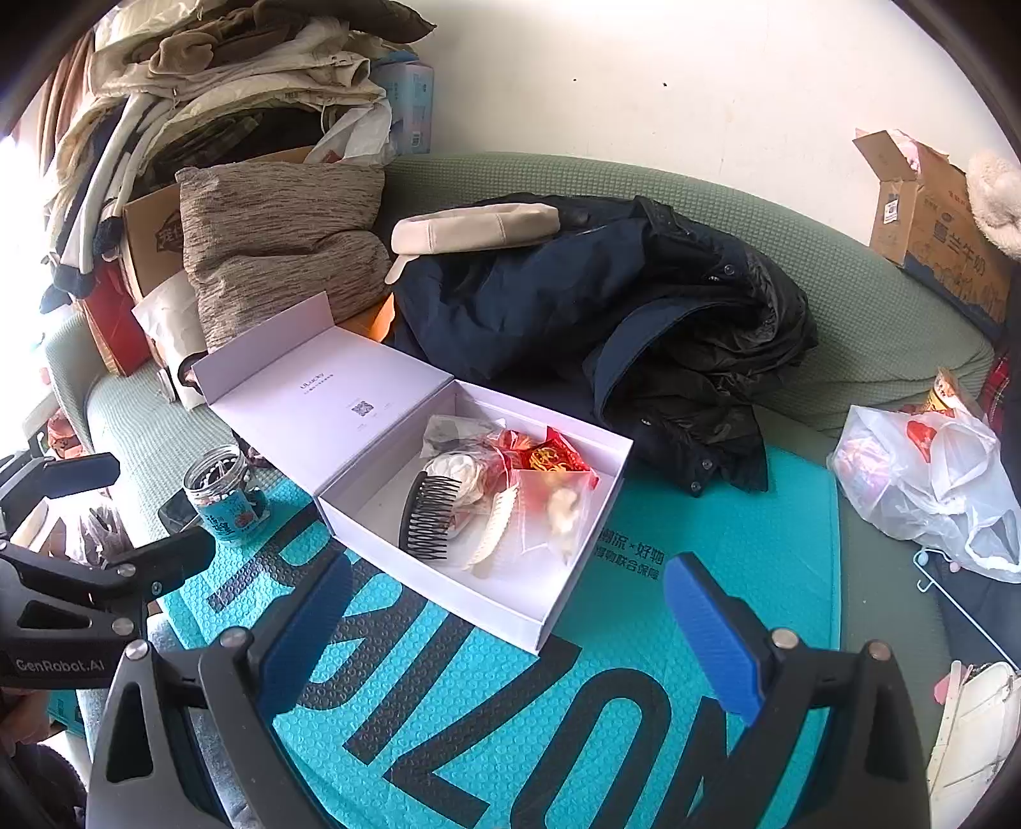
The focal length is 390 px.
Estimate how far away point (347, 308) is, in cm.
53.7
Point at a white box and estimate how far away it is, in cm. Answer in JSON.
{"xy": [468, 593], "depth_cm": 26.6}
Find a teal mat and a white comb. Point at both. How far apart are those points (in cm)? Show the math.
Teal mat: at (722, 530), depth ≈ 37.3 cm
White comb: at (495, 530), depth ≈ 35.1 cm
Difference across the image ≈ 24.5 cm
Depth difference = 37.3 - 35.1 = 2.2 cm
Total distance = sqrt(difference across the image^2 + depth difference^2) = sqrt(24.5^2 + 2.2^2) = 24.6 cm
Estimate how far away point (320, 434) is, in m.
0.367
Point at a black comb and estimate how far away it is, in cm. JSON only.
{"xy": [428, 514], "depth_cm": 35.2}
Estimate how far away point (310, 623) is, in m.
0.075
